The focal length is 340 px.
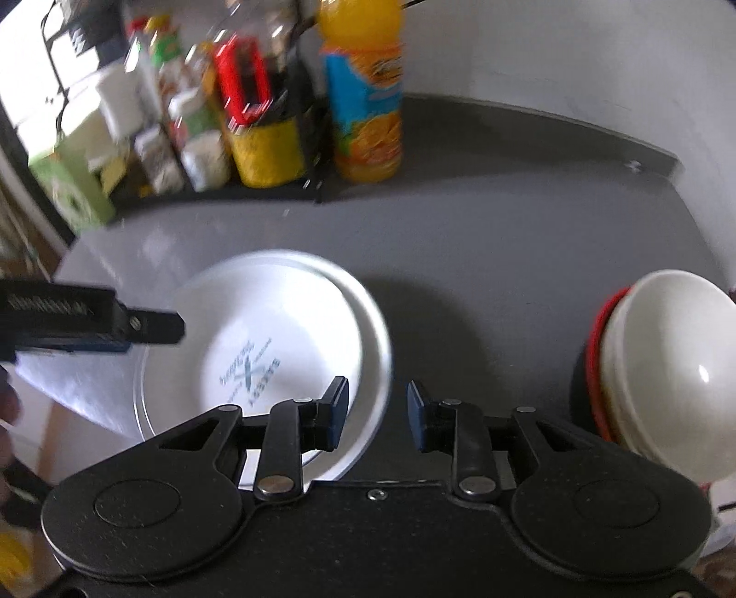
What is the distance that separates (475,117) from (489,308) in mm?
336

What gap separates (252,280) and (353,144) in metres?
0.193

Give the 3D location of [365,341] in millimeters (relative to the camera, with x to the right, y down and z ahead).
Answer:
(-6, 27, 241)

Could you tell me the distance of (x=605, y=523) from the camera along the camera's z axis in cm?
3.9

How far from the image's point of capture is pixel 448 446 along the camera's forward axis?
0.093 metres

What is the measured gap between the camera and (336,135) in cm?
36.2

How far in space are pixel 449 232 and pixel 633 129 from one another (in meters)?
0.431

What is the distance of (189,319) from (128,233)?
0.833 ft

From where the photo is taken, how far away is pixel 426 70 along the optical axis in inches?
16.72

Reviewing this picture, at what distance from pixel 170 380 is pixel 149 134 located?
0.334 meters

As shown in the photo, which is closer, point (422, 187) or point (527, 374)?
point (527, 374)

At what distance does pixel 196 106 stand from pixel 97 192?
8.84 inches

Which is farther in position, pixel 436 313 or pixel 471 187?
pixel 471 187

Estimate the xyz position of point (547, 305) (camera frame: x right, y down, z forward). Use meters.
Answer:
(0.169, 0.002, 0.306)

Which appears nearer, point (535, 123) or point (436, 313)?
point (436, 313)

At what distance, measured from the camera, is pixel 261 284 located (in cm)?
28.9

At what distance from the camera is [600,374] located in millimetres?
180

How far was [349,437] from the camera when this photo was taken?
0.611 feet

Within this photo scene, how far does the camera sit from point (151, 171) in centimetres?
38.1

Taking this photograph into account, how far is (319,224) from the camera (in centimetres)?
37.5

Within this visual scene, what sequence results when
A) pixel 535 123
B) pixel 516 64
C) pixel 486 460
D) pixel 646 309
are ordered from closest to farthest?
pixel 486 460, pixel 646 309, pixel 516 64, pixel 535 123

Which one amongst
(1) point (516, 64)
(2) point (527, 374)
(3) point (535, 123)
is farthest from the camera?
(3) point (535, 123)

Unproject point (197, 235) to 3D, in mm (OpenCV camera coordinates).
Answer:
(-218, -84, 381)
